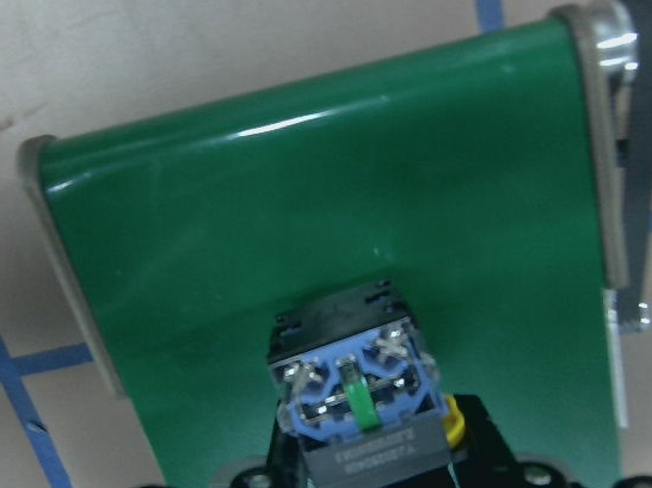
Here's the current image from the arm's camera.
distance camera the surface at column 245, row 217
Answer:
15.6 centimetres
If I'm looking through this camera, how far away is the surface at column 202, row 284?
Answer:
16.2 centimetres
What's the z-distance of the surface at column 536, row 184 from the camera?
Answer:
15.4 centimetres
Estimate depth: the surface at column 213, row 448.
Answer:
18.1 centimetres
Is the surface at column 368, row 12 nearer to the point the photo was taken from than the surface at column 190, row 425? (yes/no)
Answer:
No
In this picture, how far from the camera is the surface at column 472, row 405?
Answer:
13.6 centimetres
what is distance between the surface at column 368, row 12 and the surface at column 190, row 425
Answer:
15.8 centimetres
